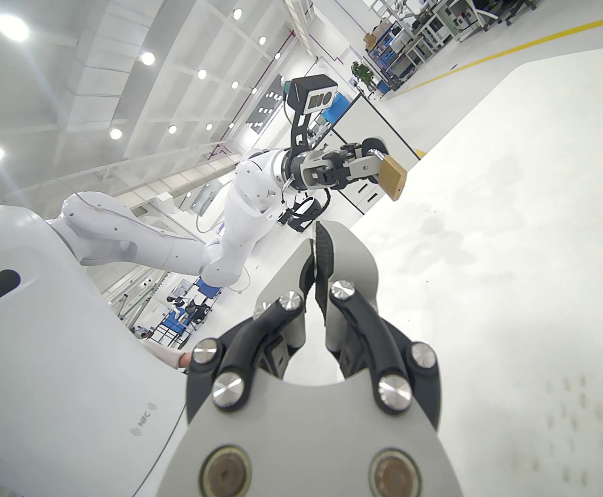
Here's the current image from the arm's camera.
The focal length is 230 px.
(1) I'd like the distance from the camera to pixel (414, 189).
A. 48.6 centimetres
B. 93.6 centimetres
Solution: A
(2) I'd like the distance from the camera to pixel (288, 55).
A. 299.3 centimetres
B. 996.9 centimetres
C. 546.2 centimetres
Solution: C
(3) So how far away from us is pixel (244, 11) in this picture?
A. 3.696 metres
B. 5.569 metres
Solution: A
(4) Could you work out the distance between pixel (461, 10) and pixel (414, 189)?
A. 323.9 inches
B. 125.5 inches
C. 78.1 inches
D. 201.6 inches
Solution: D
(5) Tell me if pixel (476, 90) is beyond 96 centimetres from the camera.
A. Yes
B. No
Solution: A
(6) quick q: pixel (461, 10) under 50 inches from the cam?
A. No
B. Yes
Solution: A
